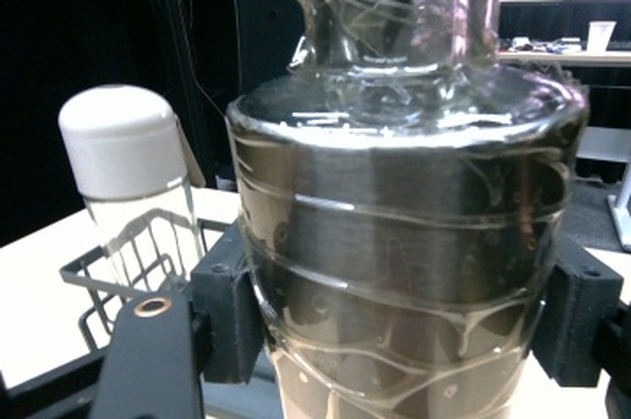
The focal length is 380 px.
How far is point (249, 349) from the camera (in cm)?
8.0
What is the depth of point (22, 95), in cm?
106.7
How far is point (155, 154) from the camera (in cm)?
21.6
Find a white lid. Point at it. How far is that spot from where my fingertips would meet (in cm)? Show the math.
Where the fingertips would meet: at (384, 229), depth ~ 11.2 cm
White lid: at (117, 118), depth ~ 20.0 cm
Forward = object depth - fingertip depth = 20.0 - 11.2 = 8.8 cm
Right of the fingertips ~ -13.3 cm
Down from the fingertips ~ -5.3 cm
Distance = sqrt(forward**2 + right**2 + down**2) = sqrt(8.8**2 + (-13.3)**2 + (-5.3)**2) = 16.8 cm
